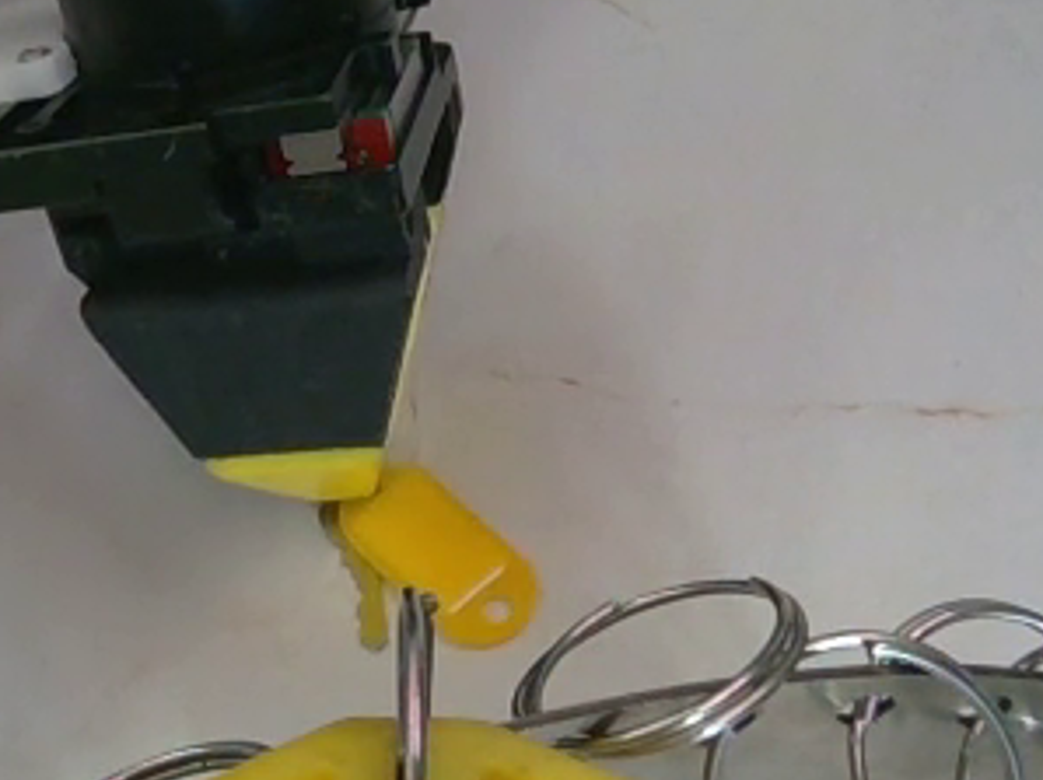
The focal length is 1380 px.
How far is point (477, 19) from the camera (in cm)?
39.2
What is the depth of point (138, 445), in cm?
31.4
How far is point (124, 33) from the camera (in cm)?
21.3
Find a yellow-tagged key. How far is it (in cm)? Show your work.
Location: (407, 533)
Endpoints: (407, 468), (459, 646)
Size in pixels = √((459 − 407)² + (646 − 468)²) = 185 px
True size ≈ 3.7 cm
Distance = focal length × true size / size in pixels = 1380 × 3.7 / 185 = 27.6 cm
